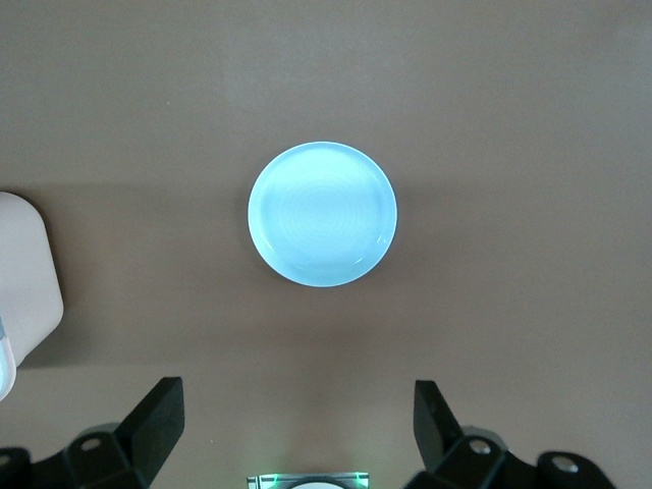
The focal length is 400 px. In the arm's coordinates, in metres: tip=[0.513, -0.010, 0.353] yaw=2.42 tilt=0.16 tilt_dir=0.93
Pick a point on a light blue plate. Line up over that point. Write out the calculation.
Light blue plate: at (323, 215)
Going straight down, the gripper lands at: (313, 218)
Offset right in the picture: about 0.013 m
Offset up in the picture: about 0.003 m
Picture right, in the arm's axes = (cos(yaw), sin(yaw)) = (cos(2.42), sin(2.42)) = (-0.751, 0.661)
Picture up, in the arm's axes = (-sin(yaw), cos(yaw)) = (-0.661, -0.751)
Move = offset right * picture right + offset up * picture up = 0.013 * (-0.751, 0.661) + 0.003 * (-0.661, -0.751) = (-0.012, 0.006) m
New position = tip + move = (0.513, -0.010) + (-0.012, 0.006) = (0.501, -0.004) m
Distance to move = sqrt((-0.012)^2 + 0.006^2) = 0.013 m
Lined up to begin with (within 0.02 m)? 0.013 < 0.02, so yes
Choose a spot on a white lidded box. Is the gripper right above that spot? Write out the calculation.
White lidded box: at (25, 269)
Going straight down, the gripper lands at: (313, 218)
Offset right in the picture: about -0.325 m
Offset up in the picture: about -0.038 m
Picture right, in the arm's axes = (cos(yaw), sin(yaw)) = (cos(2.42), sin(2.42)) = (-0.751, 0.661)
Picture up, in the arm's axes = (-sin(yaw), cos(yaw)) = (-0.661, -0.751)
Move = offset right * picture right + offset up * picture up = -0.325 * (-0.751, 0.661) + (-0.038) * (-0.661, -0.751) = (0.269, -0.186) m
New position = tip + move = (0.513, -0.010) + (0.269, -0.186) = (0.782, -0.196) m
Distance to move = sqrt(0.269^2 + (-0.186)^2) = 0.327 m
Lined up (within 0.02 m)? 0.327 >= 0.02, so no
